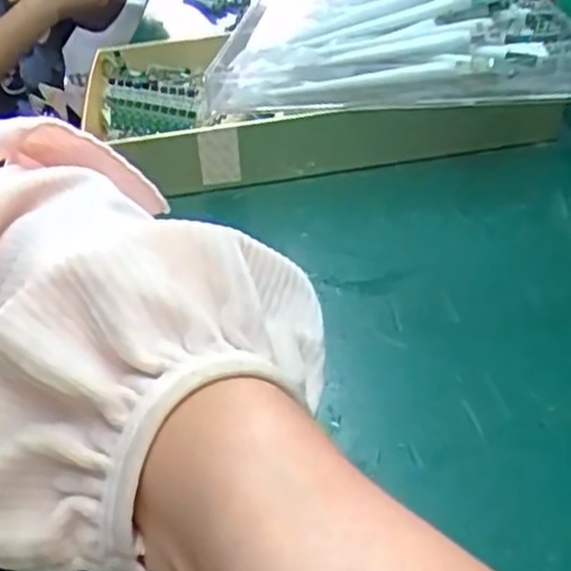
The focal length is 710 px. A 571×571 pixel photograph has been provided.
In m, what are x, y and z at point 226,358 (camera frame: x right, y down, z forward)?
(-0.015, 0.018, 0.174)

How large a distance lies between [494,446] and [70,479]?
17.2 centimetres

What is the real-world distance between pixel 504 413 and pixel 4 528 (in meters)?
0.194

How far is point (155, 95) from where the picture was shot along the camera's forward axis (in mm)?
489

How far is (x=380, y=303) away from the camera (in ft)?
1.130

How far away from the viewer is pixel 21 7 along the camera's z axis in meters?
1.020

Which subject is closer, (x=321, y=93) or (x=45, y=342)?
(x=45, y=342)

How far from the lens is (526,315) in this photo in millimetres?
334

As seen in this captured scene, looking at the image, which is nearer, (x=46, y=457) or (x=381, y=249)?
(x=46, y=457)

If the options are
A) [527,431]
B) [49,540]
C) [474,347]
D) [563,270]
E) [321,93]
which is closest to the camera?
[49,540]

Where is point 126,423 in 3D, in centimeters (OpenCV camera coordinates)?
(-3.9, 3.4, 17.0)

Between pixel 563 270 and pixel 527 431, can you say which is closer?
pixel 527 431

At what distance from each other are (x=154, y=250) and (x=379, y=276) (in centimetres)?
18.9

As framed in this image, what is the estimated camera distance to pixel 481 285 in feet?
1.147

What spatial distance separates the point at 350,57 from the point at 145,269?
331mm

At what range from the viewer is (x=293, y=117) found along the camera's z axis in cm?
46.7

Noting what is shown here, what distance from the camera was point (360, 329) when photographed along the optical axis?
33.1 cm

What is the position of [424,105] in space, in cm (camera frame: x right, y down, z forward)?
(9.0, -11.6, 46.9)

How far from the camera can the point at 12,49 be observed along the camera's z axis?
1070 mm

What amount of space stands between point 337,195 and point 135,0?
3.095 ft

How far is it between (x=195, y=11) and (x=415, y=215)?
748 mm

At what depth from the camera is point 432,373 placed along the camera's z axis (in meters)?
0.306

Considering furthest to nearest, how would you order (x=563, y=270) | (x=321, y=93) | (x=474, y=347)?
(x=321, y=93), (x=563, y=270), (x=474, y=347)
